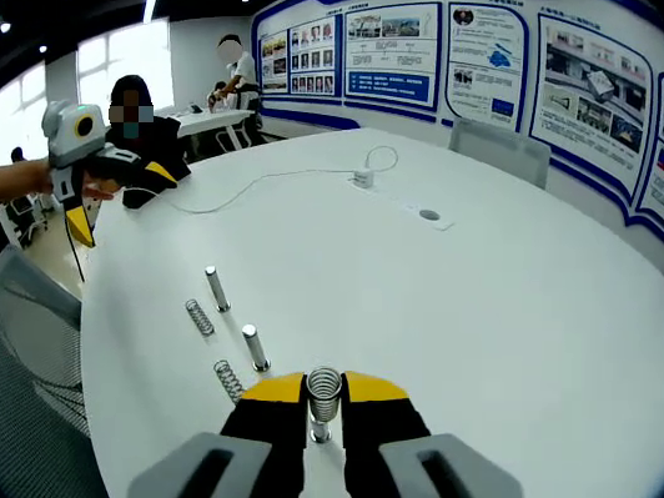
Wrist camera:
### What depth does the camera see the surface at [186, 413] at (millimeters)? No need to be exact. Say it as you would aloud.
one hundred seventy-five millimetres

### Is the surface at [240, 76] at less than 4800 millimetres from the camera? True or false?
true

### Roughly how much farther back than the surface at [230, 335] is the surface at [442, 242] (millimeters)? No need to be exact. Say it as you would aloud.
one hundred forty-five millimetres

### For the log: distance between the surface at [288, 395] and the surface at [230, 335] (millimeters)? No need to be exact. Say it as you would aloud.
one hundred ninety-nine millimetres

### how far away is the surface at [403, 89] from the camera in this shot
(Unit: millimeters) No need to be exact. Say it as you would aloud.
two thousand fifty-five millimetres

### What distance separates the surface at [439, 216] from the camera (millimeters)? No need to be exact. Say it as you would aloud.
four hundred sixty-eight millimetres

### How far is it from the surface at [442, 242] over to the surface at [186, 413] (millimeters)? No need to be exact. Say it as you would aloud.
four hundred eleven millimetres

